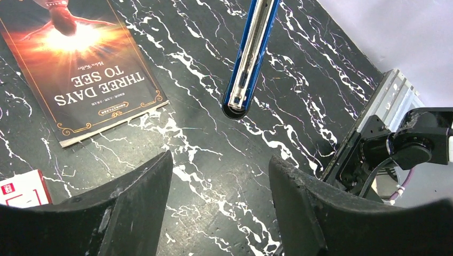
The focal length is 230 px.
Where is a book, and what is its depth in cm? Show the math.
Position in the image: (92, 81)
Endpoints: (27, 81), (126, 28)
Size in pixels = √((126 - 27)² + (81 - 28)²) = 112 px
Actual size ≈ 14.7 cm
Depth = focal length · actual size / size in pixels = 230 · 14.7 / 112 = 30.2 cm
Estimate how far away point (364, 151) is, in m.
0.446
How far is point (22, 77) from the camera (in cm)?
28.1
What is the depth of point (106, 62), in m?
0.315
